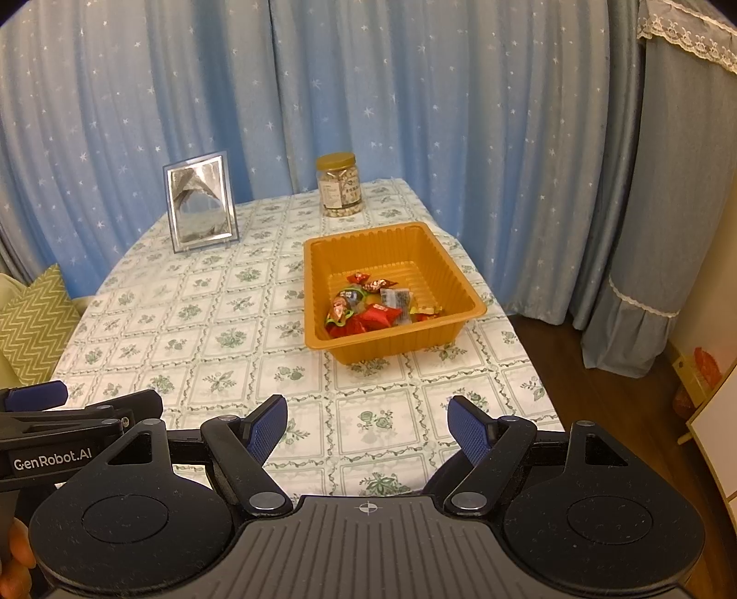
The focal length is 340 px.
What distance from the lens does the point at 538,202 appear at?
1175mm

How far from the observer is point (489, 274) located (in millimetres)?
1218

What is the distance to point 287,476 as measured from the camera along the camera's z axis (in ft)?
1.053

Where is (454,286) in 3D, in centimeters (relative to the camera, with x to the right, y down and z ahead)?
(11.8, -4.3, 45.6)

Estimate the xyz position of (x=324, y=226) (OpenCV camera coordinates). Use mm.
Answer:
(-94, -204, 749)

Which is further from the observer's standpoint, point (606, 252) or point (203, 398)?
point (606, 252)

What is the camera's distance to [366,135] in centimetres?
91.0

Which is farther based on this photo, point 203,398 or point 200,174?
point 200,174

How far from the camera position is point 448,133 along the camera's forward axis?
96.8cm

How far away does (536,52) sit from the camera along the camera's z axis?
29.93 inches

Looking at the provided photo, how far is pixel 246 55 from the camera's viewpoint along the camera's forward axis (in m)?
0.676

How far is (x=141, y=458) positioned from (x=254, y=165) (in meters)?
0.993

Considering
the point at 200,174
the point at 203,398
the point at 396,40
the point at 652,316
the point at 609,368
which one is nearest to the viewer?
the point at 203,398

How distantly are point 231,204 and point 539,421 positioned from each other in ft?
2.339

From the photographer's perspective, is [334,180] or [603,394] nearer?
[334,180]

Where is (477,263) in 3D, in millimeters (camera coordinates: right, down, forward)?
(409, -203, 1226)

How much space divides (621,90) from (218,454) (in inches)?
55.63

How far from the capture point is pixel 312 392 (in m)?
0.404

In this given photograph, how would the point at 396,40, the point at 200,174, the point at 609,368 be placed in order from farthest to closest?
the point at 609,368, the point at 396,40, the point at 200,174

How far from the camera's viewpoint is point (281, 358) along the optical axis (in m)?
0.453

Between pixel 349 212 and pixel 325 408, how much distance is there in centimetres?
52.5

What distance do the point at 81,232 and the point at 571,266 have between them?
6.514 feet

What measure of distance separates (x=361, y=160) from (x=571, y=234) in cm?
87.0
